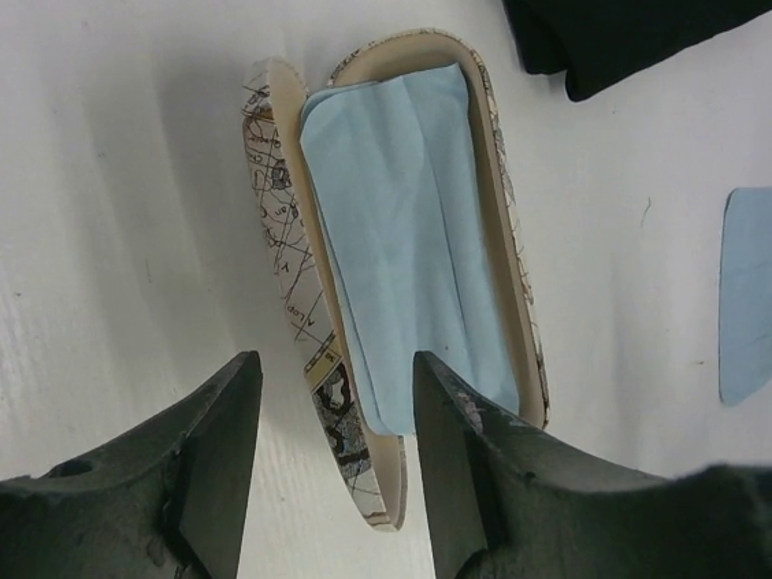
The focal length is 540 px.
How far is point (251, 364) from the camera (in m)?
0.132
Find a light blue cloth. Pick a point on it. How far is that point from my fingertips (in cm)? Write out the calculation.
Where the fingertips would meet: pixel (333, 362), depth: about 14.9 cm
Light blue cloth: pixel (386, 144), depth: about 19.0 cm
Forward = object depth - fingertip depth = 19.0 - 14.9 = 4.1 cm
Right of the fingertips: about 1.8 cm
Down from the fingertips: about -7.2 cm
Total distance = sqrt(forward^2 + right^2 + down^2) = sqrt(4.1^2 + 1.8^2 + (-7.2)^2) = 8.5 cm
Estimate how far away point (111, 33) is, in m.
0.165
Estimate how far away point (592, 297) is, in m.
0.276
